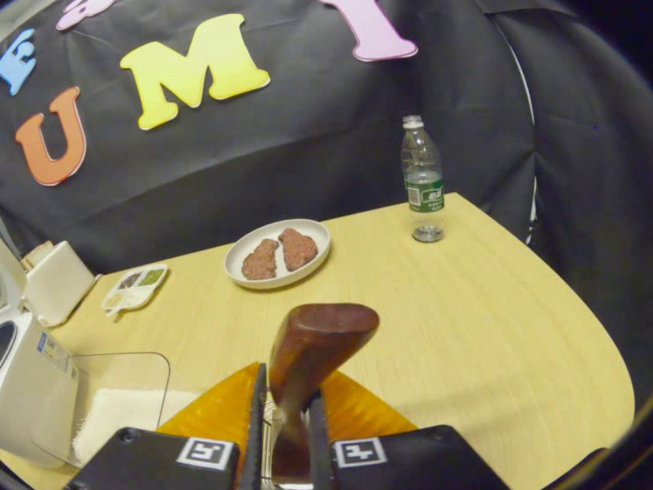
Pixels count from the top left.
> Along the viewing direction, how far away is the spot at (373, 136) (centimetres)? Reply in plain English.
The camera is separated from the spot at (373, 136) by 64.1 centimetres.
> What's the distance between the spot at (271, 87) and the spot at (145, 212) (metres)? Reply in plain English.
The real-world distance between the spot at (271, 87) and the spot at (145, 212) is approximately 0.495 metres.
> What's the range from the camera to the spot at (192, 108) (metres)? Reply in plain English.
The range from the camera to the spot at (192, 108) is 0.560 metres.
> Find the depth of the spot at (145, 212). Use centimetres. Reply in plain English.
In this image, the depth of the spot at (145, 212) is roughly 64.2 centimetres.
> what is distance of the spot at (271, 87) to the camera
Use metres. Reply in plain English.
The depth of the spot at (271, 87) is 0.563 metres.
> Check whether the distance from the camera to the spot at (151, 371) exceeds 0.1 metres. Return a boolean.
True
